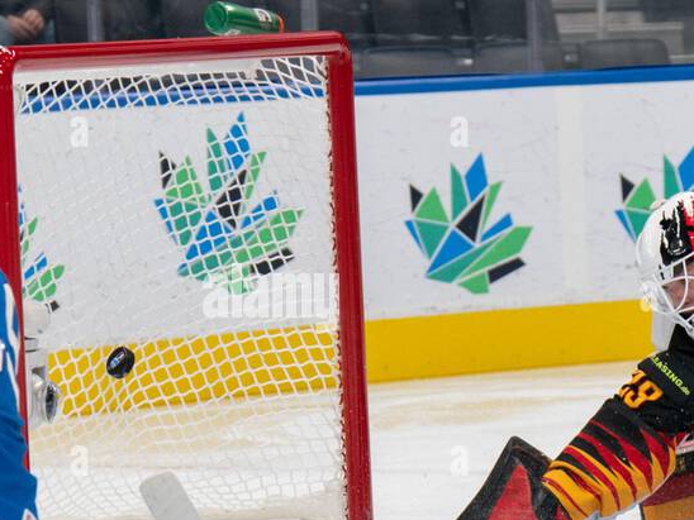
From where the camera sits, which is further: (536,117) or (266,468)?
(536,117)

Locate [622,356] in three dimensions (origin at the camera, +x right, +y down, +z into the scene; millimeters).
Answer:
(847, 296, 13919)

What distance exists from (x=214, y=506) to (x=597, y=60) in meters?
5.19

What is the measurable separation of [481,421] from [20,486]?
20.5ft

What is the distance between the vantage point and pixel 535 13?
47.3 ft

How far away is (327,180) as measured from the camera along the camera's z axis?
9.40 metres

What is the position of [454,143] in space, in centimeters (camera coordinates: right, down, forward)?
(32, -35, 1351)

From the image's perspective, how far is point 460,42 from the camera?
14.4 m

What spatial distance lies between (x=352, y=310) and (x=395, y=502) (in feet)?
3.21

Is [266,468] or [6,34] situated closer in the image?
[266,468]

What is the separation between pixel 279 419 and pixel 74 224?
0.70m

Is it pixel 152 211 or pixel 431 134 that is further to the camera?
pixel 431 134

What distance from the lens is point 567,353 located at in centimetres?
1385

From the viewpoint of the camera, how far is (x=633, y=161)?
542 inches

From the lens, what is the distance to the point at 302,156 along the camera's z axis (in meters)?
10.2

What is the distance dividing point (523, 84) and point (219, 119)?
3439 millimetres

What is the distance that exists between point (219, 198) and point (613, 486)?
310 centimetres

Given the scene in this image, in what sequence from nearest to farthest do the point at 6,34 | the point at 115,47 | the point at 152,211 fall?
1. the point at 115,47
2. the point at 152,211
3. the point at 6,34

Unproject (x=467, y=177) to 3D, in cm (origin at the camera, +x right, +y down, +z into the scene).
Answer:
(36, -25, 1354)

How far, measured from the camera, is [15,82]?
8.54 metres

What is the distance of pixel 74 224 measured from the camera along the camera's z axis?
9597mm

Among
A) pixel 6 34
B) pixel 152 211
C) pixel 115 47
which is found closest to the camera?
pixel 115 47

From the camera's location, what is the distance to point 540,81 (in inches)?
541
